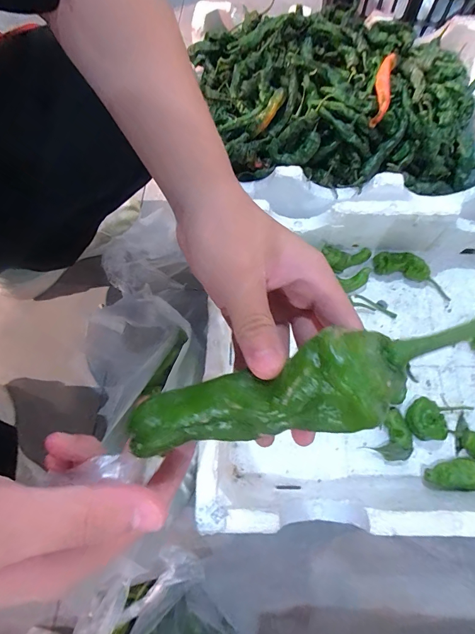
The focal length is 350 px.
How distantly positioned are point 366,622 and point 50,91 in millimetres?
789

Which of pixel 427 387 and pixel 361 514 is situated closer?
pixel 361 514

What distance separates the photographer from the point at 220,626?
53.9 cm

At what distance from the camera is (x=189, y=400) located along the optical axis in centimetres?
18.3

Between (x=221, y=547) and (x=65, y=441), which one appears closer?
(x=65, y=441)

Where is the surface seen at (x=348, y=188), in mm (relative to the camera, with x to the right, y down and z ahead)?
(191, -220, 572)

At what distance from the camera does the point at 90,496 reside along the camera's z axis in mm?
149

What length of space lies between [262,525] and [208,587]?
0.221 meters

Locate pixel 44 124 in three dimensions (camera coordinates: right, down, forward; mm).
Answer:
(-209, -211, 380)

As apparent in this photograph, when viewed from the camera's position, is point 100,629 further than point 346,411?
Yes

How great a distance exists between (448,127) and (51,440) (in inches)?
28.14

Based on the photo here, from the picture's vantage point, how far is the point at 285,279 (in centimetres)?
19.3

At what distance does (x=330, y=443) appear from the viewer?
1.833 ft

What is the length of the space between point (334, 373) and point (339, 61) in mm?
660

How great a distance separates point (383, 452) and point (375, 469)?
3.3 centimetres

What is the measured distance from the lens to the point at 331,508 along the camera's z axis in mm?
468

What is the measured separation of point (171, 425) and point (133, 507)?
0.037m

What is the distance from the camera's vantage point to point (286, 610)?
0.545m

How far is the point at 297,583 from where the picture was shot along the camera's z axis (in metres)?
0.546

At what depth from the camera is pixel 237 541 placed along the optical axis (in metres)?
0.572

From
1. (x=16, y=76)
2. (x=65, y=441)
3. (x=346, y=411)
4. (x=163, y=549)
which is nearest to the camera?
(x=346, y=411)

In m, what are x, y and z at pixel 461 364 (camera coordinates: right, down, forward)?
(0.382, 0.079, 0.584)

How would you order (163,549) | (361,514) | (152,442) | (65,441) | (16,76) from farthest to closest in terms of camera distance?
(163,549)
(361,514)
(16,76)
(65,441)
(152,442)
